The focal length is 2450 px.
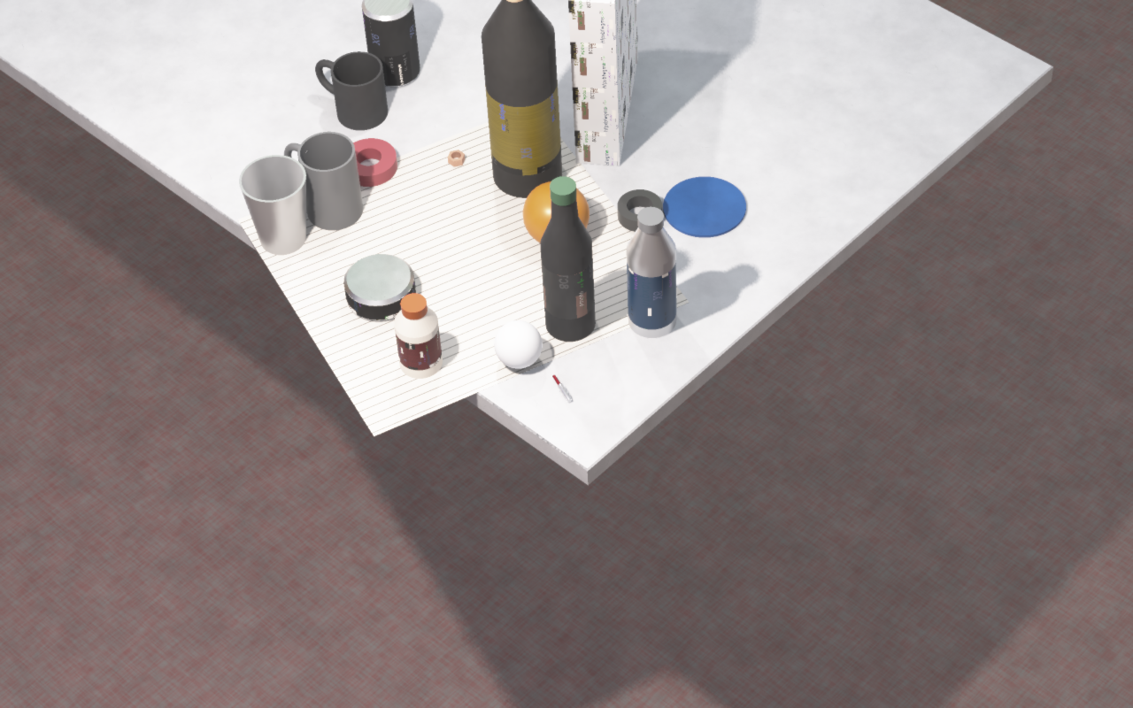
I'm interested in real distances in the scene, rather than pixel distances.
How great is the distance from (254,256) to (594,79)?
1310mm

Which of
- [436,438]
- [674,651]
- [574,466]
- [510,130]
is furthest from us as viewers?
[436,438]

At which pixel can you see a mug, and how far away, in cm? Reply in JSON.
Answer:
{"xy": [356, 89], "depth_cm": 310.7}

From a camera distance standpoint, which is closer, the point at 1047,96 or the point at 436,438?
the point at 436,438

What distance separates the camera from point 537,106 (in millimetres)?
2957

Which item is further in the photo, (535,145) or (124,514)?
(124,514)

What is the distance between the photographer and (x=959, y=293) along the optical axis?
159.28 inches

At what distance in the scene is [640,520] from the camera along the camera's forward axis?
376.0 cm

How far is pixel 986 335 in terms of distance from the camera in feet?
13.064

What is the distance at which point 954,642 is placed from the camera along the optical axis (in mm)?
3591

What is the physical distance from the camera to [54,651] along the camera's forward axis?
364.0 centimetres

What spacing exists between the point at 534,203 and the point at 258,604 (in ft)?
3.288

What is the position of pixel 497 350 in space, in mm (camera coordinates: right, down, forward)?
(-80, -4, 2854)

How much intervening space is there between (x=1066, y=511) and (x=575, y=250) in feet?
4.132

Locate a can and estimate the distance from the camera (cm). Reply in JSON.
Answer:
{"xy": [392, 39], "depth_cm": 314.6}

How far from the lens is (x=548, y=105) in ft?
9.740

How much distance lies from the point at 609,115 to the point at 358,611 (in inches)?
39.28

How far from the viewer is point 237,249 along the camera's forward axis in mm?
4175

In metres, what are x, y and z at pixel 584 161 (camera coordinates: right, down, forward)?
(0.023, -0.244, 3.101)
